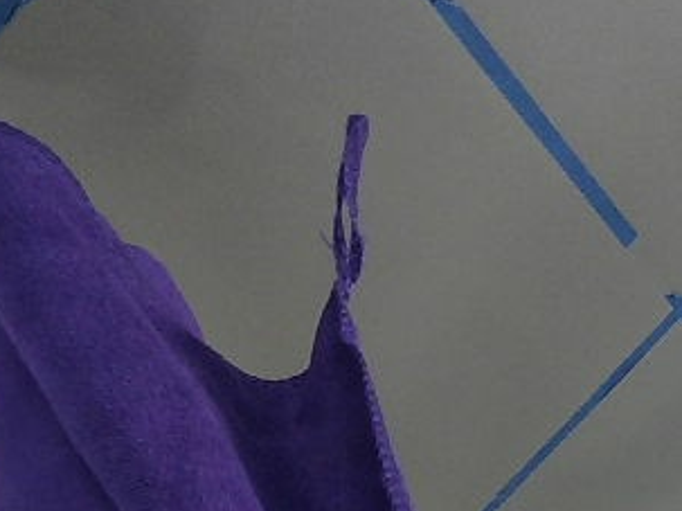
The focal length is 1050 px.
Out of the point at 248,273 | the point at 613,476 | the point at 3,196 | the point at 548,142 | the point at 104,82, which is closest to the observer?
the point at 3,196

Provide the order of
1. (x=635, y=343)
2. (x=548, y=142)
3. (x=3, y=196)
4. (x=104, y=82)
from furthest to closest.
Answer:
(x=635, y=343), (x=548, y=142), (x=104, y=82), (x=3, y=196)

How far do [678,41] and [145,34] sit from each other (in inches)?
10.61

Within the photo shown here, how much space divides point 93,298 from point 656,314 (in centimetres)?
43.8

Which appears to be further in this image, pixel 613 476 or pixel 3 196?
pixel 613 476

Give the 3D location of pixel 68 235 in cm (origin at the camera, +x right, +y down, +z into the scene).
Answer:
(-6.8, -0.5, 26.9)

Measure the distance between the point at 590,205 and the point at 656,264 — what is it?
2.76 inches

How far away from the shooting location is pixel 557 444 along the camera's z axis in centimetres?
62.8

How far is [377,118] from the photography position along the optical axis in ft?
1.56

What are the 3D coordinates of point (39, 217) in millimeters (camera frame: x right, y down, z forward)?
(-75, -9, 270)

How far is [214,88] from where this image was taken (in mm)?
437

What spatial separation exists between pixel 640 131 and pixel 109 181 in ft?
0.90

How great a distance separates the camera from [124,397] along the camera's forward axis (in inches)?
9.05

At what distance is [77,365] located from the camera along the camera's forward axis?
236 mm

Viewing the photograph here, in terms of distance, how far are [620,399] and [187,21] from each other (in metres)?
0.36

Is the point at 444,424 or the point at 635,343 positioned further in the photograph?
the point at 635,343

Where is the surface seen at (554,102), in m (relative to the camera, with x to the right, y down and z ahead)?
(0.104, -0.074, 0.514)

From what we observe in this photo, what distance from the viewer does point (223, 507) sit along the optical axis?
0.21m

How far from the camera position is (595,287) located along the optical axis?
581mm

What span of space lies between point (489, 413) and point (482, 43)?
21.4 cm

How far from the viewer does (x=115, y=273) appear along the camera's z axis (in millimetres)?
271

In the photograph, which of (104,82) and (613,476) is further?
(613,476)

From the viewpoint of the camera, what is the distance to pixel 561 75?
1.666 ft
